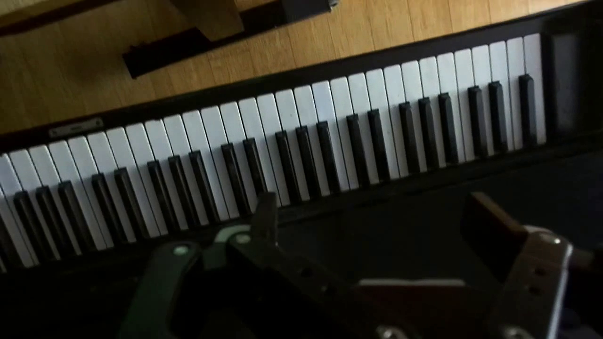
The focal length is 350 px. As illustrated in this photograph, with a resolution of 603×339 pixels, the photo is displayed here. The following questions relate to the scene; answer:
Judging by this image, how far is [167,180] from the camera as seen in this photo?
17.40 inches

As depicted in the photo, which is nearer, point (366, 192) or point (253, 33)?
point (366, 192)

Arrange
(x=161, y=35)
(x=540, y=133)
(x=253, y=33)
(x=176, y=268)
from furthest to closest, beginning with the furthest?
(x=161, y=35), (x=253, y=33), (x=540, y=133), (x=176, y=268)

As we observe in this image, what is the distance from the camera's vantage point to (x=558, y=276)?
0.091 metres

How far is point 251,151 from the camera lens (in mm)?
439

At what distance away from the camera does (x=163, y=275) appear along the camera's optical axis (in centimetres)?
9.7

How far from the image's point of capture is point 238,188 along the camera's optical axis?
17.65 inches

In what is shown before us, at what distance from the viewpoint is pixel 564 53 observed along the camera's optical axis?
1.475 feet

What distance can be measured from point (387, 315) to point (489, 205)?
3.58 inches

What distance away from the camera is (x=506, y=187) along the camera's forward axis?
403mm

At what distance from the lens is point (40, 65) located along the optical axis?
44.04 inches

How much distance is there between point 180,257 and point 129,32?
4.044 feet

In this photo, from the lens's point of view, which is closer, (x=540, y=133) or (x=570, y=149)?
(x=570, y=149)

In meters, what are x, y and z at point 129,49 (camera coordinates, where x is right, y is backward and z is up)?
(-0.567, -1.125, 0.396)

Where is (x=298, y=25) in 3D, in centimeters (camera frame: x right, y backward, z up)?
(-1.8, -113.8, 48.0)

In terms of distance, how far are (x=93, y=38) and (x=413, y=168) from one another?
1129 millimetres

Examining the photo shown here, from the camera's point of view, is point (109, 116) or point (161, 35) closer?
point (109, 116)

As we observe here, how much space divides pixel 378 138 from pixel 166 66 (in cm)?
85.0

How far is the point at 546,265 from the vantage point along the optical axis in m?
0.096

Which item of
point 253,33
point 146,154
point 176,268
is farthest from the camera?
point 253,33

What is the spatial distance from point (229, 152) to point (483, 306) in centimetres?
37.9

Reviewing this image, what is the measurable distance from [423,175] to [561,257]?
1.196 feet

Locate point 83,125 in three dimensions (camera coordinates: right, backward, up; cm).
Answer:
(-28.1, -44.1, 5.9)
